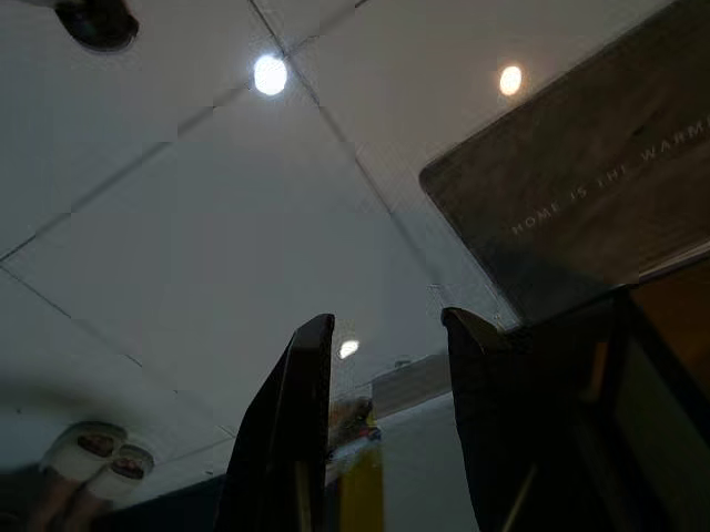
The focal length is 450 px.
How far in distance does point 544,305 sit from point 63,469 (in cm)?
104.7

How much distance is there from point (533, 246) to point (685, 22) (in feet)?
1.049

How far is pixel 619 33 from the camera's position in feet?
1.690

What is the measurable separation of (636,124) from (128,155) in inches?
26.17

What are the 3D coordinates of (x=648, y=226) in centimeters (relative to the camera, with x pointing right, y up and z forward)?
(43.2, 4.5, 66.1)

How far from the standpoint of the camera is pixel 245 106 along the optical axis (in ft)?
1.843

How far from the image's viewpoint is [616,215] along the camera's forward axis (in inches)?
25.58

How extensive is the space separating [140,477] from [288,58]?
38.80 inches

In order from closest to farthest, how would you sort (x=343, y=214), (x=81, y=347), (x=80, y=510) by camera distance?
(x=343, y=214) < (x=81, y=347) < (x=80, y=510)

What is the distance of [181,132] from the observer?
1.906 feet

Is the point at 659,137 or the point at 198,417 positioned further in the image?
the point at 198,417

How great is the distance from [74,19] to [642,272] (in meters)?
0.851

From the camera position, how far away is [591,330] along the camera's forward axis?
2.605ft

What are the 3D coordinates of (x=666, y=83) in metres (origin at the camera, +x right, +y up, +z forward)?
(0.378, 0.211, 0.546)

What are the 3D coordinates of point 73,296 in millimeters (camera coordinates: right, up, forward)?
(-473, -66, 755)

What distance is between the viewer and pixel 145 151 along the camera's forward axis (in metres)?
0.598

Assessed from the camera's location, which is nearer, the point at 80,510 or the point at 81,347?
the point at 81,347

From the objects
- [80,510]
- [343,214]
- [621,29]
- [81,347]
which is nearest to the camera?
[621,29]

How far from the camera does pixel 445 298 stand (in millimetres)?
747

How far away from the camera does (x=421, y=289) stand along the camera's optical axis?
0.735 metres

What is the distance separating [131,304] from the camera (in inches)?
30.01

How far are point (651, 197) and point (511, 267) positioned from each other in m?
0.212
